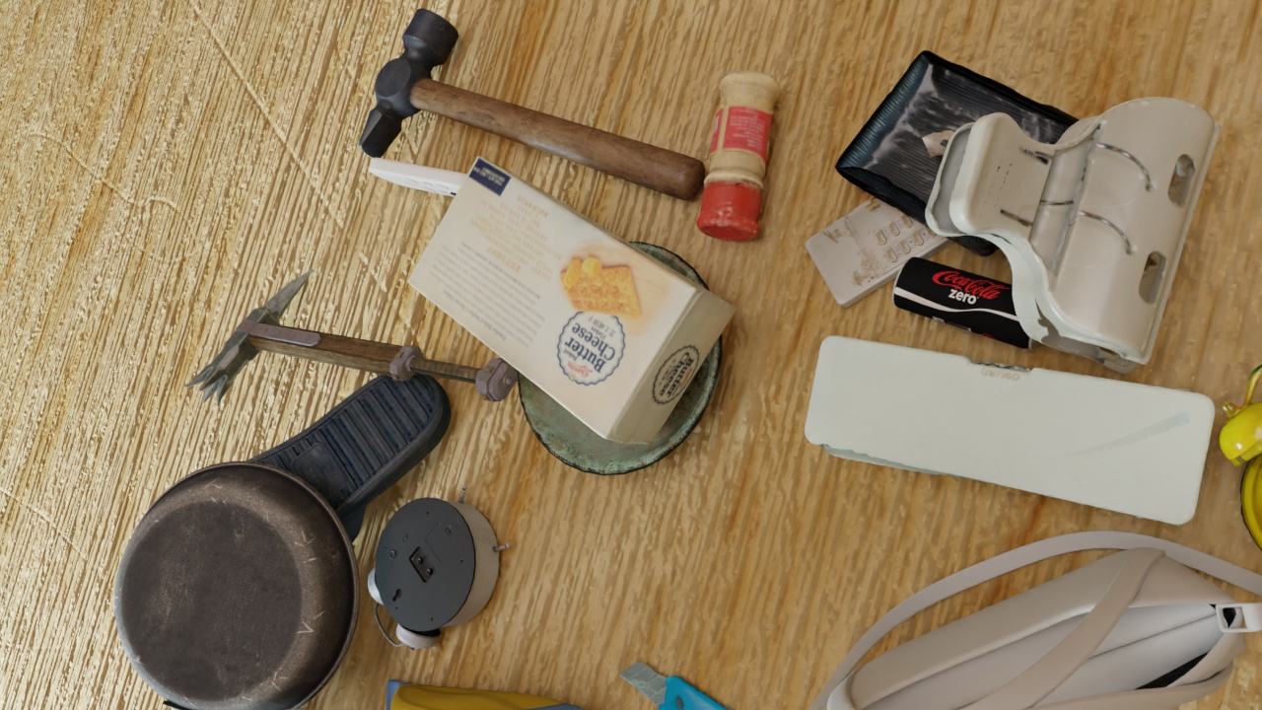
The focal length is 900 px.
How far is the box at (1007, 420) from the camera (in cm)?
48.8
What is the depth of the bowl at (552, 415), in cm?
61.5
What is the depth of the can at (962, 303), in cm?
51.2
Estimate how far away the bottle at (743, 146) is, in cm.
59.9
